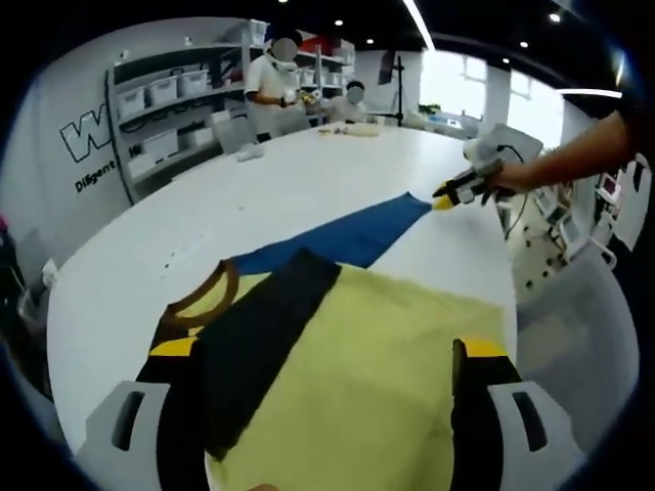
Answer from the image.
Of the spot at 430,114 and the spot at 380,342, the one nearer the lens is the spot at 380,342.
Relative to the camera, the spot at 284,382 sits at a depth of 0.192 m.
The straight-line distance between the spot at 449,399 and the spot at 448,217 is 0.390 m.
